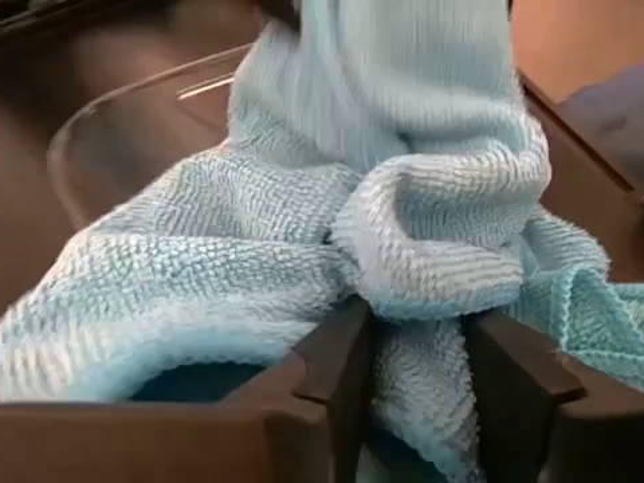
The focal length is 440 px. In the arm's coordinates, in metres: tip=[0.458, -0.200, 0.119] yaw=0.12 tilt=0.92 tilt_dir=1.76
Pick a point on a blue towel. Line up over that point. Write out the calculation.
Blue towel: at (364, 192)
Where the gripper would land: (412, 321)
Offset right in the picture ≈ -0.009 m
Offset up in the picture ≈ 0.017 m
Picture right, in the arm's axes = (cos(yaw), sin(yaw)) = (cos(0.12), sin(0.12)) = (0.993, 0.120)
Picture up, in the arm's axes = (-sin(yaw), cos(yaw)) = (-0.120, 0.993)
Move = offset right · picture right + offset up · picture up = -0.009 · (0.993, 0.120) + 0.017 · (-0.120, 0.993) = (-0.011, 0.016) m
New position = tip + move = (0.458, -0.200) + (-0.011, 0.016) = (0.447, -0.184) m
Distance to move = √((-0.011)² + 0.016²) = 0.019 m
Lined up before the move (within 0.02 m)? 0.019 < 0.02, so yes
